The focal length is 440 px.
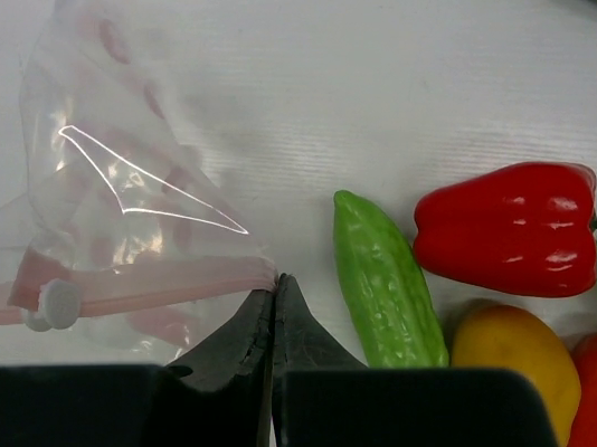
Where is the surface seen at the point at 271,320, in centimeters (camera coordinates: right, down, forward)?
(-0.7, 2.3, 10.6)

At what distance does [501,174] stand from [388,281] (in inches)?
3.10

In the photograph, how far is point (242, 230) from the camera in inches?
11.86

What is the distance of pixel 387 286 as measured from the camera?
24.1 centimetres

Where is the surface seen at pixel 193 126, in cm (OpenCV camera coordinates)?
(-7.3, -6.7, 30.7)

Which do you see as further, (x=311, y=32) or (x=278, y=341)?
(x=311, y=32)

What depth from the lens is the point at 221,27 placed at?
0.984ft

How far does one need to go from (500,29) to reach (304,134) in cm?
13.3

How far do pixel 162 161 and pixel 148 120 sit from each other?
0.031m

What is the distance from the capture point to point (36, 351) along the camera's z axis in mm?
345

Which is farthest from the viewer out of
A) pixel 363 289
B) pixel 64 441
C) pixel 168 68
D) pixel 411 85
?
pixel 168 68

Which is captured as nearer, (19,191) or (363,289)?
(363,289)

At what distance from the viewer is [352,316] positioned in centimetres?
25.6

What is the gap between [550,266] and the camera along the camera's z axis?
0.205 m

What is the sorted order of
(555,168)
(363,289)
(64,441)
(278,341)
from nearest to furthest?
(64,441) → (278,341) → (555,168) → (363,289)

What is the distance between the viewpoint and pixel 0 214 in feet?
1.116

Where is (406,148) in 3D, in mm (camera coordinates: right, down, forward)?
(68, -47, 279)

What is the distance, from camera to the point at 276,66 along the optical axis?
0.293 metres

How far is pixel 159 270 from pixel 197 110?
11.5cm

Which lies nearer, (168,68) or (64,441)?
(64,441)

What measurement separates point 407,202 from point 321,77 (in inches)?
3.86

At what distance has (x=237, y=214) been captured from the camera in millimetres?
302

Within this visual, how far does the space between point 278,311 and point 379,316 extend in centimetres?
14.4
